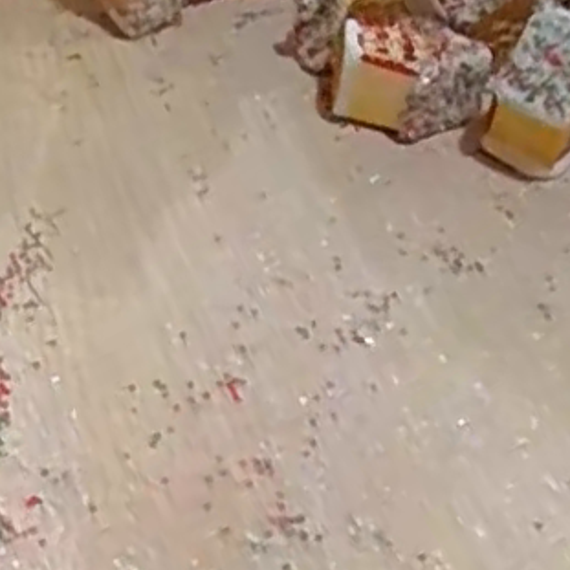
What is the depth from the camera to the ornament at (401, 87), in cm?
60.1
